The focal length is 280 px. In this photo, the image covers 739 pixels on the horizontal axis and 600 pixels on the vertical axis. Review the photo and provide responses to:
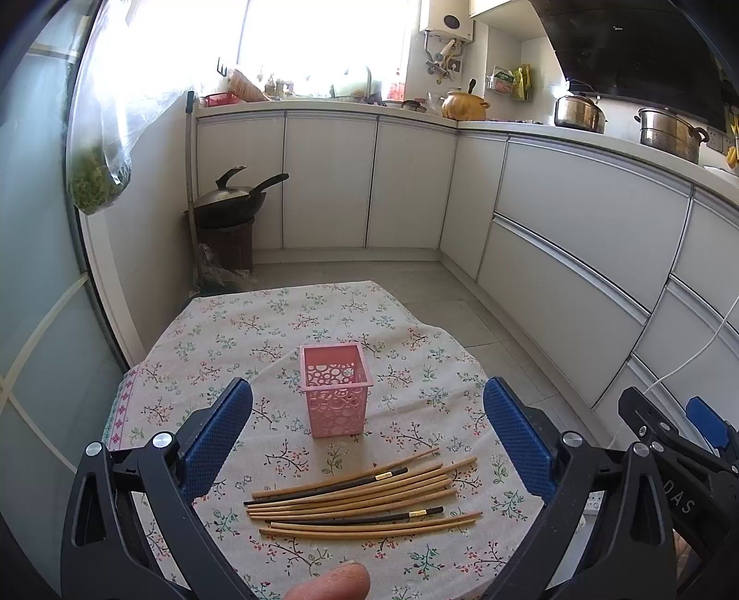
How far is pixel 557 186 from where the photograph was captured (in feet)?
2.209

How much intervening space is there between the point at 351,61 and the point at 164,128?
3.525 feet

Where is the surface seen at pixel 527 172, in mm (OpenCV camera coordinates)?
(536, -439, 786)

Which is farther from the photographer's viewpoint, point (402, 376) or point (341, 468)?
point (402, 376)

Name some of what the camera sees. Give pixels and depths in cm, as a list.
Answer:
- black wok (231, 199): 82.4 cm
- floral cloth (259, 333): 48.7 cm
- pink perforated holder (336, 389): 28.4 cm

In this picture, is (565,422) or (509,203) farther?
(509,203)

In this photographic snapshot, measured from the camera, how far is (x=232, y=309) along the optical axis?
1.761 feet

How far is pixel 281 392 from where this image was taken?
39.0 centimetres

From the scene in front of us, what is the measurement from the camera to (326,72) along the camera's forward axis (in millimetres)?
1303

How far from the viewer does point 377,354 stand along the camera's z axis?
48.6 cm

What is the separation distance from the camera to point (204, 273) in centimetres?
87.0

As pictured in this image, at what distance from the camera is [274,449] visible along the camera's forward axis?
1.009ft

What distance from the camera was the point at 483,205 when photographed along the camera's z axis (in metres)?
1.060

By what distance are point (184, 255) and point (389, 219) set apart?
0.933m

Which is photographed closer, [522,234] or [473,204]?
[522,234]

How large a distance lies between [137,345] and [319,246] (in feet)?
3.270

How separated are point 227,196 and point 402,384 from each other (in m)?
0.831

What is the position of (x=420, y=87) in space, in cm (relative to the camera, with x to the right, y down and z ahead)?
(32.8, -136.8, 142.3)
